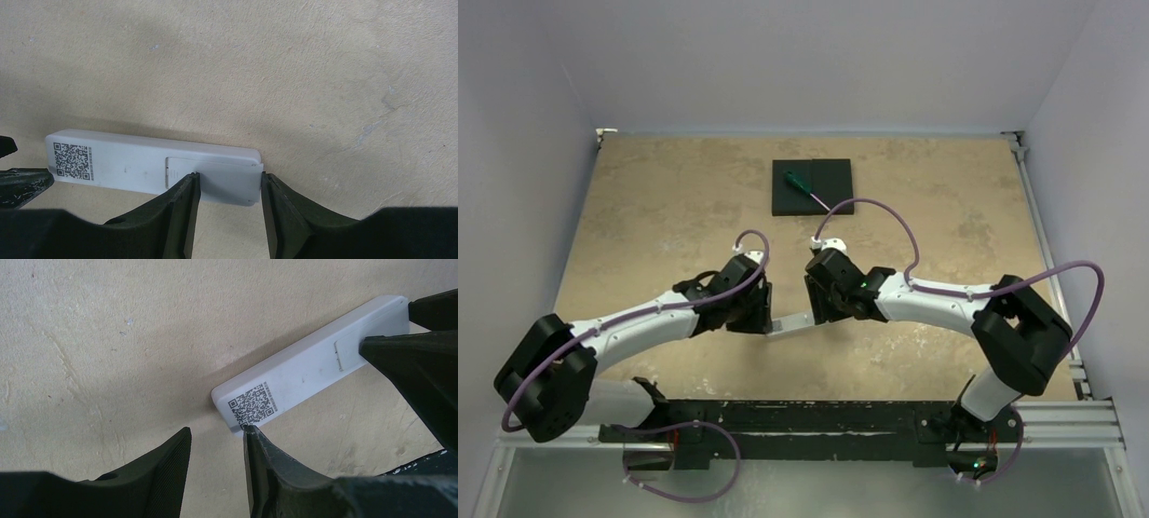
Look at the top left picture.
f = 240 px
### I need the distance between the fingertips and the rectangular battery cover at column 216, row 174. Measure in cm.
approximately 0.9 cm

